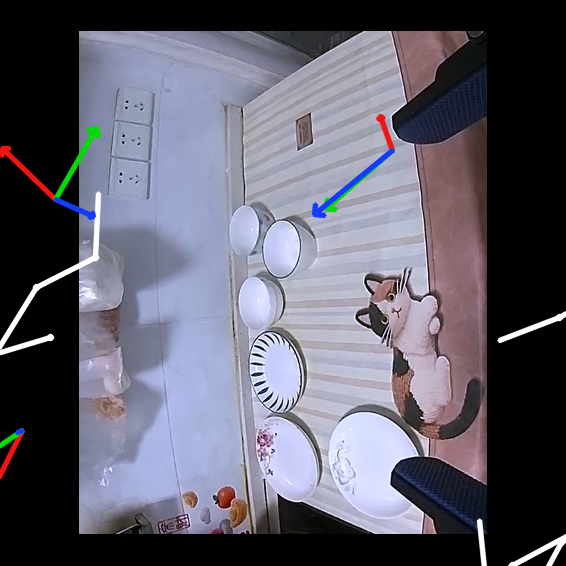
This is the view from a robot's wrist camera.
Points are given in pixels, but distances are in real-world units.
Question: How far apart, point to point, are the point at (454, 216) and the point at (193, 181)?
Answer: 57.4 centimeters.

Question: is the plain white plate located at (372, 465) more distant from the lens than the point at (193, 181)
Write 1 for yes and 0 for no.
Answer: 0

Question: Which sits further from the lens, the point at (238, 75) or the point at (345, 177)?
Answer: The point at (238, 75).

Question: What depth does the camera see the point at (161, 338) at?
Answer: 75.9 centimeters.

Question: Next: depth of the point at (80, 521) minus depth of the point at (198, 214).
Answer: -26.5 centimeters.

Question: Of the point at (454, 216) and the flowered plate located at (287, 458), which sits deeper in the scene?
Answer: The flowered plate located at (287, 458).

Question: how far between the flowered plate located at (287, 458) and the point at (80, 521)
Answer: 48.8 centimeters.

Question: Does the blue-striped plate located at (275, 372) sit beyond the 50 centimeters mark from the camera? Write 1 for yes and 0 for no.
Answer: 1

